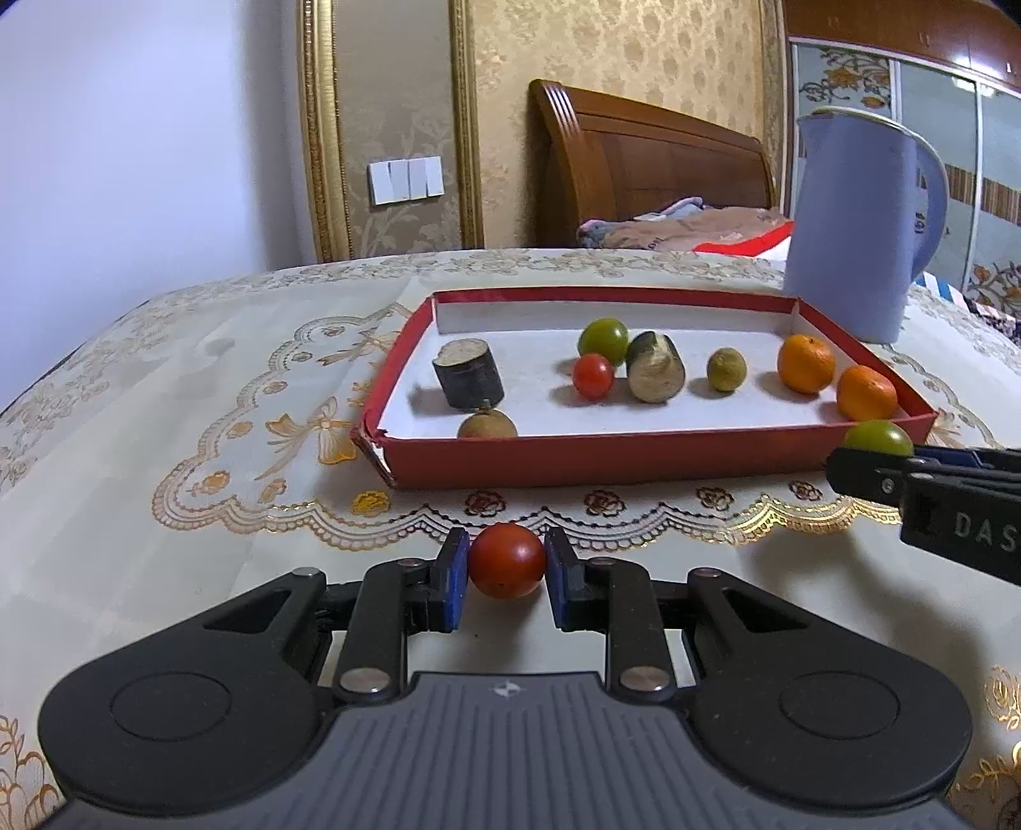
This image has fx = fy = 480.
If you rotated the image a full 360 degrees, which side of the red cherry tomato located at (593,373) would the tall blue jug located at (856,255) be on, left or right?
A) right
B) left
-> A) right
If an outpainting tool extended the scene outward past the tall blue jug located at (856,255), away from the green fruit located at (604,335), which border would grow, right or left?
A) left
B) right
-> B) right
